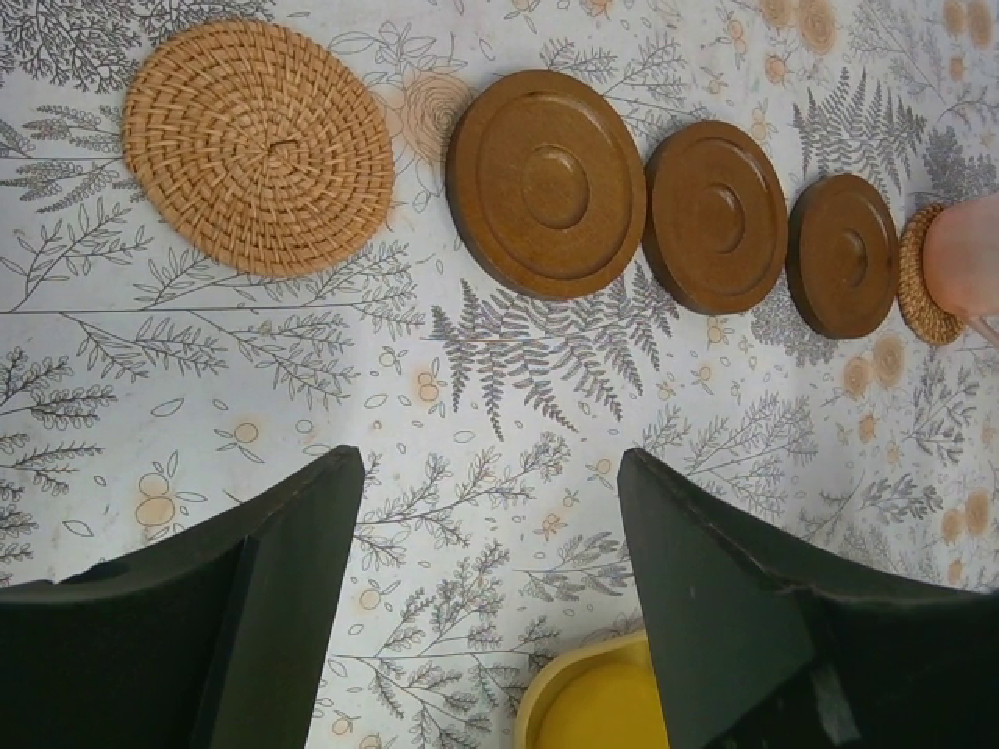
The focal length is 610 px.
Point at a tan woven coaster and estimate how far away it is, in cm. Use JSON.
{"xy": [258, 147], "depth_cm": 23.3}
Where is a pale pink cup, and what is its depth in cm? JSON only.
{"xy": [962, 237], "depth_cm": 41.6}
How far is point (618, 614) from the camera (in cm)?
32.6
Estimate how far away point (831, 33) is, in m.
0.404
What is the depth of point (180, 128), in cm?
22.1
